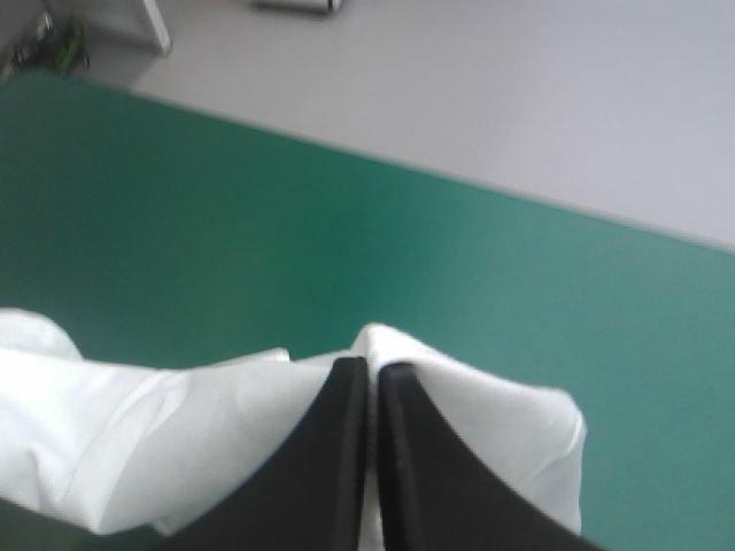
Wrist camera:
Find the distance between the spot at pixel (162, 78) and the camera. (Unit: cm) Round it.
220 centimetres
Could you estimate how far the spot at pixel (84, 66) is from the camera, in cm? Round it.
229 centimetres
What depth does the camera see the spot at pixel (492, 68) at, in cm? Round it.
205 centimetres
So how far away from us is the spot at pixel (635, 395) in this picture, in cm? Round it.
52 centimetres
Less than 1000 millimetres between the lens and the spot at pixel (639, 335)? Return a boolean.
true
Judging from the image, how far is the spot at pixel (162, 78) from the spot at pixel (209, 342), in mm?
1898 millimetres
